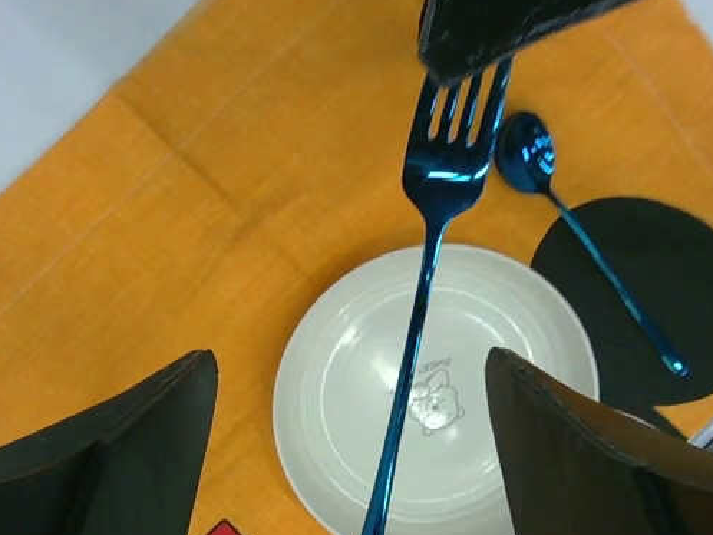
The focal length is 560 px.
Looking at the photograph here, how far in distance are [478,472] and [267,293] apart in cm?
18.0

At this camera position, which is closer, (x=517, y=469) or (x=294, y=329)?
(x=517, y=469)

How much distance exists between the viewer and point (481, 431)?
359 millimetres

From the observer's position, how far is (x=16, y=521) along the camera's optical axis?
60mm

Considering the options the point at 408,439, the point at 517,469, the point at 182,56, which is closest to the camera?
the point at 517,469

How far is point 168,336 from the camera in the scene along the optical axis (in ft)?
1.101

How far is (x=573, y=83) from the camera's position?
1.150 ft

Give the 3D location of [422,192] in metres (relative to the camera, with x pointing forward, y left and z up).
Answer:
(0.161, -0.019, 0.021)

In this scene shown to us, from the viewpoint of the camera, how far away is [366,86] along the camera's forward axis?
1.110ft

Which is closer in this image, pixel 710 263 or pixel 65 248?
pixel 65 248

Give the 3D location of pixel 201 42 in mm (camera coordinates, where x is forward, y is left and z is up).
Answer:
(329, 91, 131)

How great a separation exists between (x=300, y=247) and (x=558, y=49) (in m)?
0.198

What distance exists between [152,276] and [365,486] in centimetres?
18.6

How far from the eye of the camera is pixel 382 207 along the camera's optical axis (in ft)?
1.126

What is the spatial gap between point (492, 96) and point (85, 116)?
26.2 cm

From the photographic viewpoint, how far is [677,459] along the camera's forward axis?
7.6 cm

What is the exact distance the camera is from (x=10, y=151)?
325 mm

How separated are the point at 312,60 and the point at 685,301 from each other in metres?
0.285

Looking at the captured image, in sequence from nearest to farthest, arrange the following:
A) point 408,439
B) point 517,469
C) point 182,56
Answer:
point 517,469
point 182,56
point 408,439

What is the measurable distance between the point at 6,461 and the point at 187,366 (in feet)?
0.174

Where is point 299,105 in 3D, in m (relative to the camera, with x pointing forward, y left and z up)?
(0.335, 0.034, 0.096)

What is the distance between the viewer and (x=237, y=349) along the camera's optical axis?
34.0 cm
